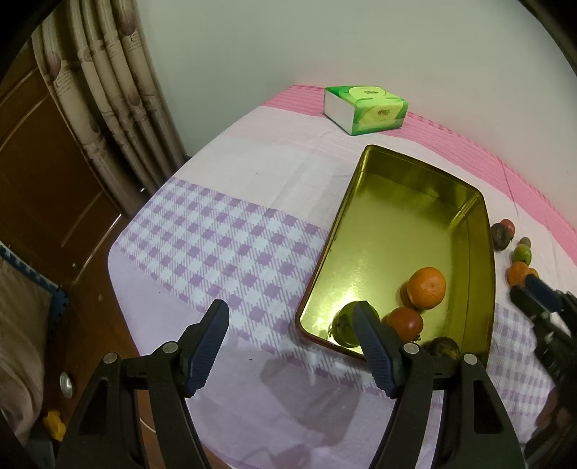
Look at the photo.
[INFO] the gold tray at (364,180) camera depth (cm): 27
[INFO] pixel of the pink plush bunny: No pink plush bunny in this image.
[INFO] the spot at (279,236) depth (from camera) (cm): 23
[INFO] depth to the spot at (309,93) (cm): 44
